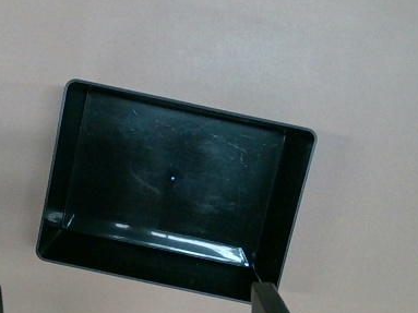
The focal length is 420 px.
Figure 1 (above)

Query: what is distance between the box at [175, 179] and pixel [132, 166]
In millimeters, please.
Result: 67 millimeters
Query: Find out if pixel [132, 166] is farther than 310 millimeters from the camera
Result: yes
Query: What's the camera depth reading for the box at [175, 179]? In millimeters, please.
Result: 641 millimeters
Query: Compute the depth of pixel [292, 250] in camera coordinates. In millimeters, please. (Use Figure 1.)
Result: 676 millimeters
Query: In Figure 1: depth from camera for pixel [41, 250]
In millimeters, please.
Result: 536 millimeters
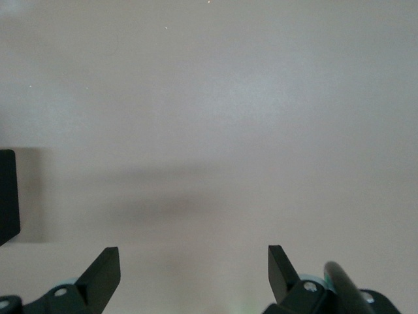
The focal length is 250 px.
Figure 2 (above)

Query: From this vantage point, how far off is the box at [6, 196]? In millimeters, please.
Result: 599 millimeters
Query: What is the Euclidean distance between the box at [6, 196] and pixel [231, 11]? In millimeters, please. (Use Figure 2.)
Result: 687 millimeters
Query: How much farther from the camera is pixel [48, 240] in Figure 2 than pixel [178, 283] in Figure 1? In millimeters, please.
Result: 95 millimeters
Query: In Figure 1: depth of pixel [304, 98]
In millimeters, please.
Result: 637 millimeters
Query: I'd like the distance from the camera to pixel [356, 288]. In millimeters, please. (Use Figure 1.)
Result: 693 millimeters
